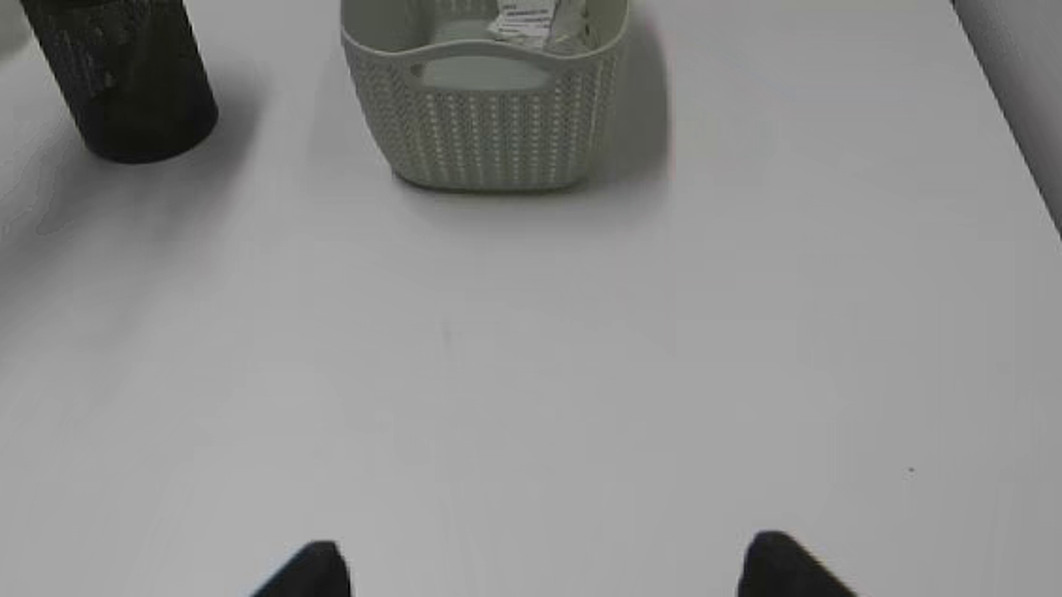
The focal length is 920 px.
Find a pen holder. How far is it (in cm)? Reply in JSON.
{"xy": [119, 78], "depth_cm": 49.4}
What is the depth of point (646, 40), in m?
0.601
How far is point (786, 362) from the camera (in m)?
0.434
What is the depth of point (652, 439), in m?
0.407
